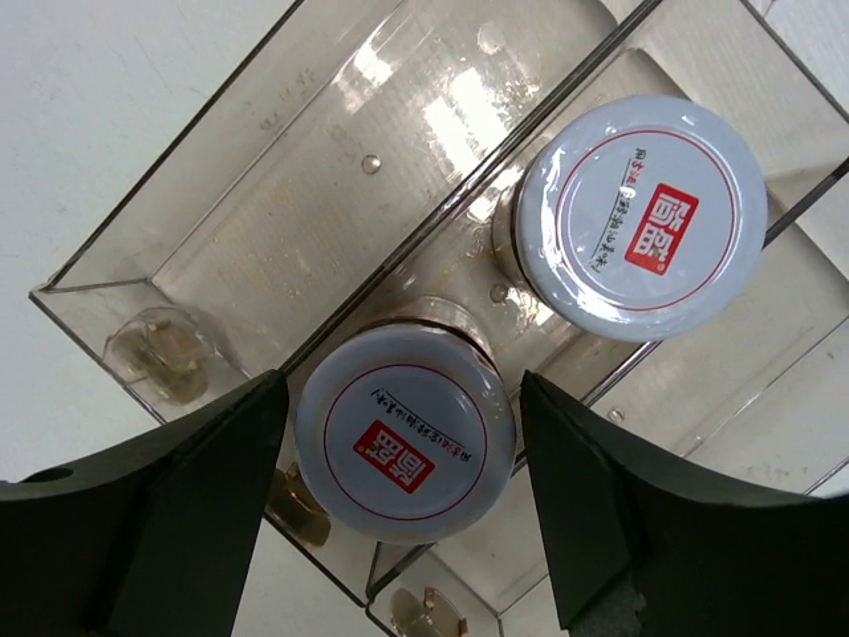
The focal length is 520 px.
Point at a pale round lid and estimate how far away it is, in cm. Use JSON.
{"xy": [641, 226], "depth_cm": 12.9}
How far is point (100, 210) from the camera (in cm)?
23.5
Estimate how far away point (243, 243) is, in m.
0.23
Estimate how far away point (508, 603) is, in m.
0.26
